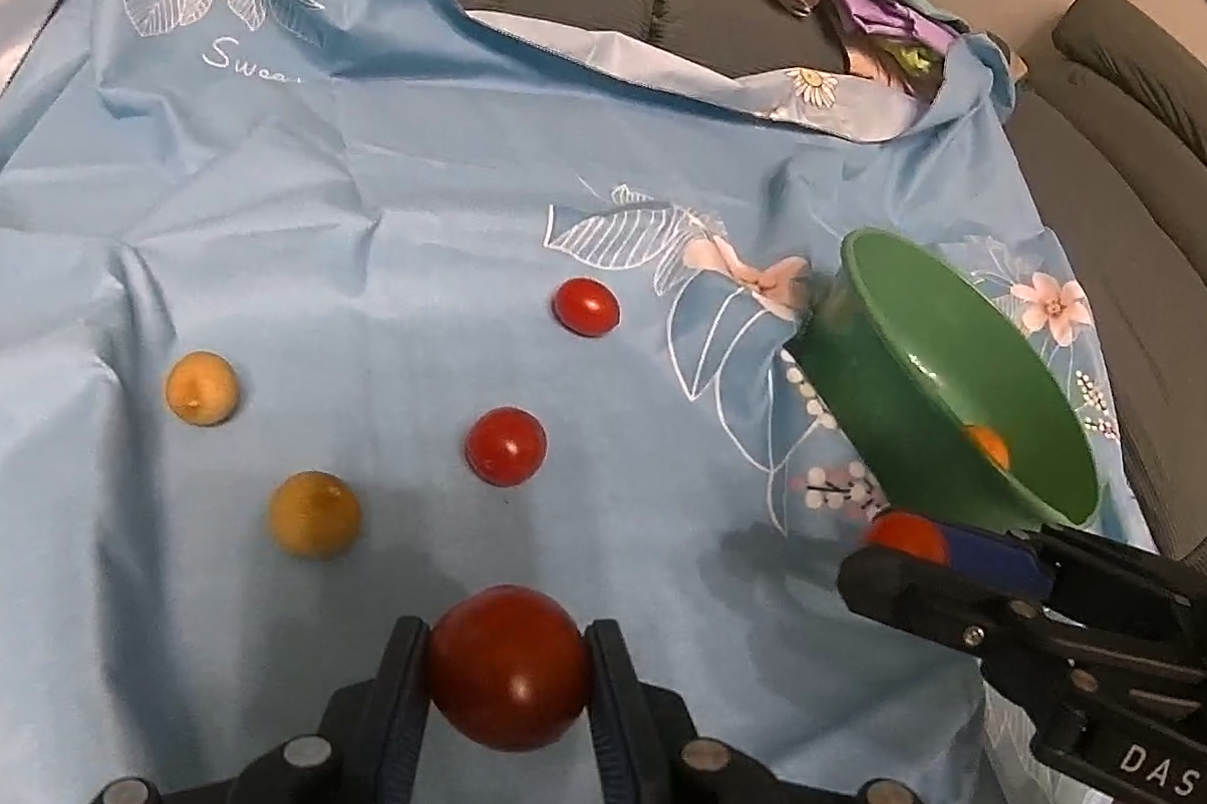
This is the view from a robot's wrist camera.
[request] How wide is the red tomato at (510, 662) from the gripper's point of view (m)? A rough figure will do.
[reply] 0.03 m
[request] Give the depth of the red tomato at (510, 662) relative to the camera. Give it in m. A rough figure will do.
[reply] Around 0.10 m.
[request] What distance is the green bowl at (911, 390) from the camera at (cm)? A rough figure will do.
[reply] I'd estimate 21 cm.
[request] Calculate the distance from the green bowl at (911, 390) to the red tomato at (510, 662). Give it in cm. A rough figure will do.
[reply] approx 21 cm
